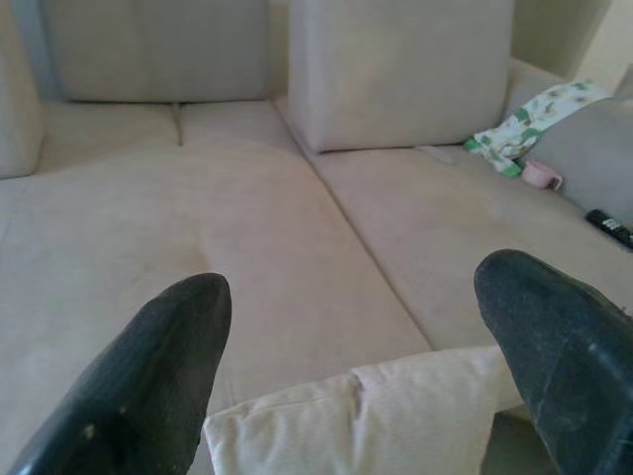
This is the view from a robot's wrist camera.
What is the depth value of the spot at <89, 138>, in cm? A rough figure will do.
92 cm.
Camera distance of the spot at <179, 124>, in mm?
1031 mm.
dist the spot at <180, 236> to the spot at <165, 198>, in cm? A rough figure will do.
13 cm.
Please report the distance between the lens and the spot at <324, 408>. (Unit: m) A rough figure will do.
0.35 m.
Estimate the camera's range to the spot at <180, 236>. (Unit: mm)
711 mm.
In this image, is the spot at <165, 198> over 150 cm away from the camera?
No.
